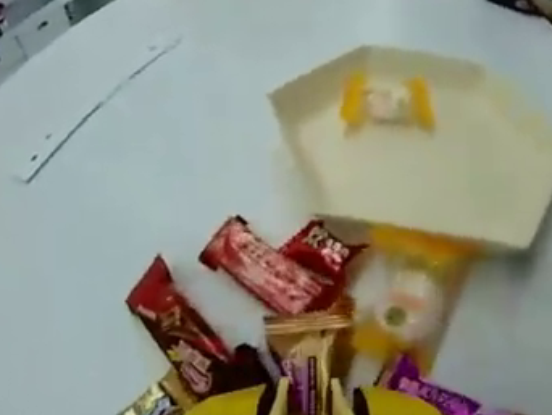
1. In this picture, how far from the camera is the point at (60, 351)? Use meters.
0.174 m
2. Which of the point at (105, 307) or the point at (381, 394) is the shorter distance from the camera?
The point at (381, 394)
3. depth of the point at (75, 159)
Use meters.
0.301 m
